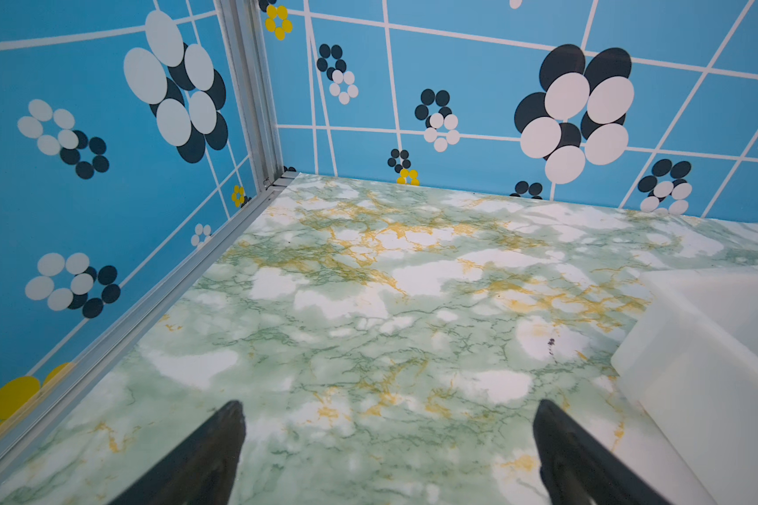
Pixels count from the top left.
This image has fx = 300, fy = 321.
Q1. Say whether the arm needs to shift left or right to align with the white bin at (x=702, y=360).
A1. For the white bin at (x=702, y=360), it's right.

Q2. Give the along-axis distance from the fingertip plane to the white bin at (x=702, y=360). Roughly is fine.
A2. I'd say 5 centimeters.

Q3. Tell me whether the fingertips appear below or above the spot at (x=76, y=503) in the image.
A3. The fingertips appear above the spot at (x=76, y=503) in the image.

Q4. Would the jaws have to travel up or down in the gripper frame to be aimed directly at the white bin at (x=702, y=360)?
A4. Move the gripper down.

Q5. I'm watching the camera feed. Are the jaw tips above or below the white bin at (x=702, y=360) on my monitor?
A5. The jaw tips appear below the white bin at (x=702, y=360) in the photo.

